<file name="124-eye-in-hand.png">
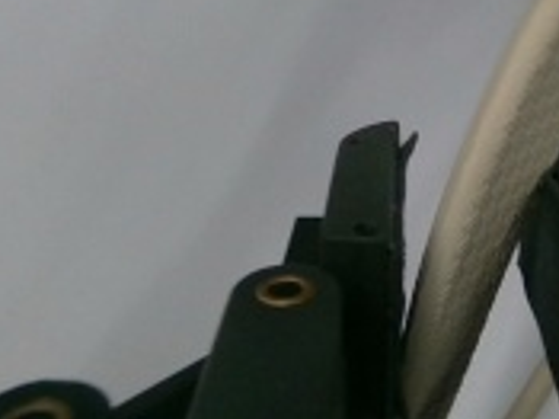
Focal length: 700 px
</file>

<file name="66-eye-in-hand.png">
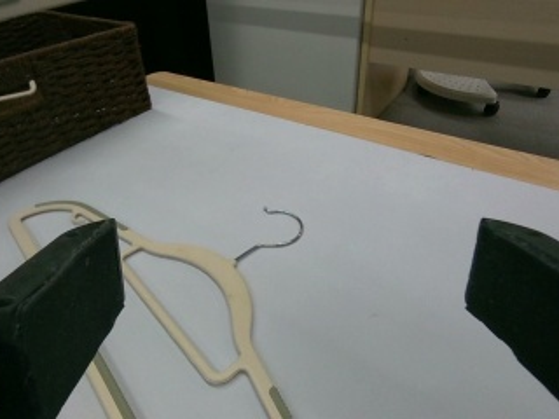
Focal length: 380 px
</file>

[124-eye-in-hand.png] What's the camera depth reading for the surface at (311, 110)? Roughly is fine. 245 mm
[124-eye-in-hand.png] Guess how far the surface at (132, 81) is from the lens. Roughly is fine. 269 mm
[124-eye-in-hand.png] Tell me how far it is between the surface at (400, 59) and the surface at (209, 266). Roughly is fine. 98 mm
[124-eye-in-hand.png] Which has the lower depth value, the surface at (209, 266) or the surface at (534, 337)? the surface at (534, 337)
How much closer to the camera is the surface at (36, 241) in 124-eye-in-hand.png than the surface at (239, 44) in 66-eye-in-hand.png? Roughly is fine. 1430 mm
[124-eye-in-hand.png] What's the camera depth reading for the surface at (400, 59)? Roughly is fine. 244 mm
